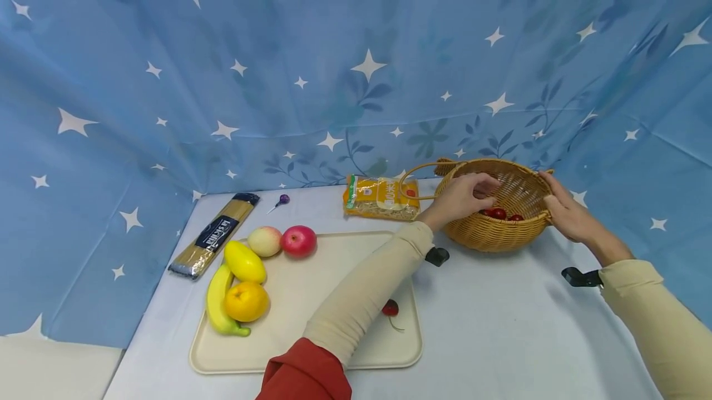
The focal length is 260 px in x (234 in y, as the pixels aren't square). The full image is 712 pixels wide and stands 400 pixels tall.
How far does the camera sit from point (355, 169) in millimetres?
733

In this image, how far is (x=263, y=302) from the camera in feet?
1.69

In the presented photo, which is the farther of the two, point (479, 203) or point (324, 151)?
point (324, 151)

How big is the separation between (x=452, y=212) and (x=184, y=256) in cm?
58.9

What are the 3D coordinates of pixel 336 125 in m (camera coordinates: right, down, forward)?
(-0.034, -0.185, 0.585)

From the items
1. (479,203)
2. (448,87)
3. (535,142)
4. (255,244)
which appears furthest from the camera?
(535,142)

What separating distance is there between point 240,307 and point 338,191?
1.360ft

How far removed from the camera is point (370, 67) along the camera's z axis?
0.47 metres

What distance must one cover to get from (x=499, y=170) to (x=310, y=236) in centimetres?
48.5

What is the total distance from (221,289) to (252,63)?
1.583 feet

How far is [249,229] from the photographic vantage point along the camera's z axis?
66.7 centimetres

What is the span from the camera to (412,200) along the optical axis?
25.94 inches

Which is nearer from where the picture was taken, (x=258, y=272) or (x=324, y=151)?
(x=258, y=272)

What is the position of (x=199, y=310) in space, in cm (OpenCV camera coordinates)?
(-32.0, 25.8, 55.2)

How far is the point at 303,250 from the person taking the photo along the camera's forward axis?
1.862ft

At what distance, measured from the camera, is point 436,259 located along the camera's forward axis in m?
0.43

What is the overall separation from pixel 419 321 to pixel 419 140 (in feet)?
1.44

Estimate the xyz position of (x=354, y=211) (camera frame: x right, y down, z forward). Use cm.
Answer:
(0.8, 3.2, 66.7)

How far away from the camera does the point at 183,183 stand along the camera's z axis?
695 mm

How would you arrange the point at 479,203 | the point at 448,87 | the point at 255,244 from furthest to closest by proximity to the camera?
the point at 255,244 → the point at 448,87 → the point at 479,203

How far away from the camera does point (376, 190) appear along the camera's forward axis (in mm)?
688

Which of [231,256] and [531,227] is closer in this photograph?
[531,227]

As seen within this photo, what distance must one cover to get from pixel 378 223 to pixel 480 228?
0.24 m
